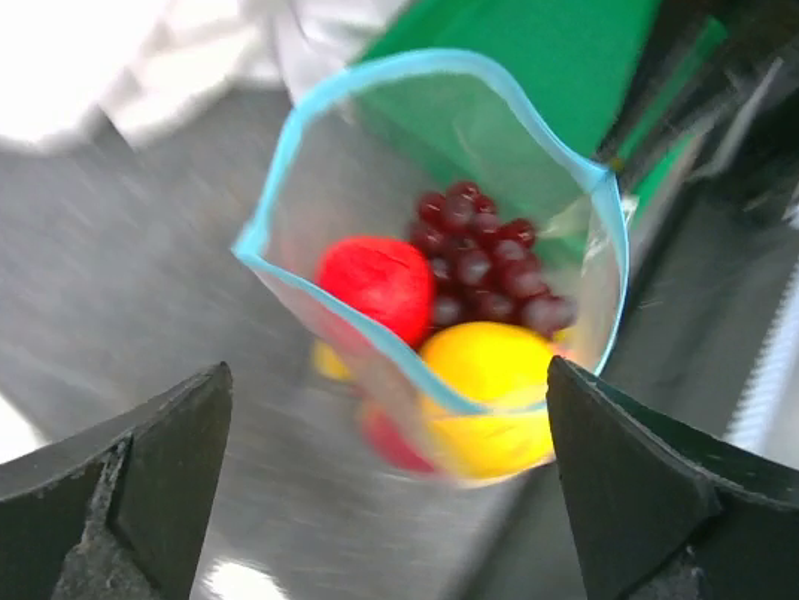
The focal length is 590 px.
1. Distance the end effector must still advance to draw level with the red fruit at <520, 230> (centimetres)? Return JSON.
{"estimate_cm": 15.4}
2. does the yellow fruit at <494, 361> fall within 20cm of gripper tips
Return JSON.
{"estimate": true}
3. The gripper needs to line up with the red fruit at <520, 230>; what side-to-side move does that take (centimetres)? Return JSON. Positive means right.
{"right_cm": 7.1}
